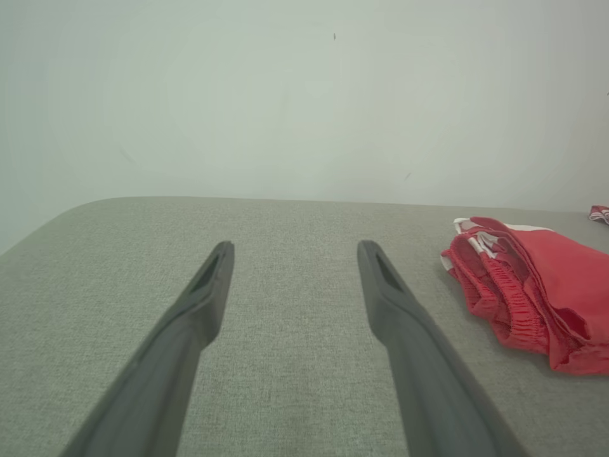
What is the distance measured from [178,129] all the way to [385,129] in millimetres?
410

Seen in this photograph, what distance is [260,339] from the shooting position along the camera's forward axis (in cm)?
23.4

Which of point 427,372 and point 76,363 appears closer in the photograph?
point 427,372

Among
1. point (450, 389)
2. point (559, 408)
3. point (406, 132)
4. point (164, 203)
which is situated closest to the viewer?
point (450, 389)

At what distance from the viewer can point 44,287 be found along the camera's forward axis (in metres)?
0.28

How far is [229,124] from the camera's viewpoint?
0.60 meters

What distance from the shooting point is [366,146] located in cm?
63.5

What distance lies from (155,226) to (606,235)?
2.095 ft

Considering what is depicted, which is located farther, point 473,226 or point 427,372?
point 473,226

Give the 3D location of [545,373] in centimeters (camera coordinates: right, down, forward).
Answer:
(18.2, 10.9, 22.4)

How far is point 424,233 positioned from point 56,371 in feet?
1.30

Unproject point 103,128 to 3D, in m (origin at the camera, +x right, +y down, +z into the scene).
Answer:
(-0.394, -0.197, 0.586)

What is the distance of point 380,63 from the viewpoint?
574mm

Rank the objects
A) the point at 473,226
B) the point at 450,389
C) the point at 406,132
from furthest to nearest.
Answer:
the point at 406,132
the point at 473,226
the point at 450,389

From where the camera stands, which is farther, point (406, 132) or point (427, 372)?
point (406, 132)

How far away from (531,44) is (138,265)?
0.76 meters

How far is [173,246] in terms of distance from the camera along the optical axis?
338 millimetres

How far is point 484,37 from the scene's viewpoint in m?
0.56

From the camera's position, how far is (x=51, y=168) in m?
0.61

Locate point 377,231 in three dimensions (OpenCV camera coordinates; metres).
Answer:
(0.093, 0.004, 0.391)

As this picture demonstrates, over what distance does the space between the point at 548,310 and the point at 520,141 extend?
56.1 centimetres

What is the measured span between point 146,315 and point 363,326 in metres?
0.18

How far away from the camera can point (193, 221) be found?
397mm
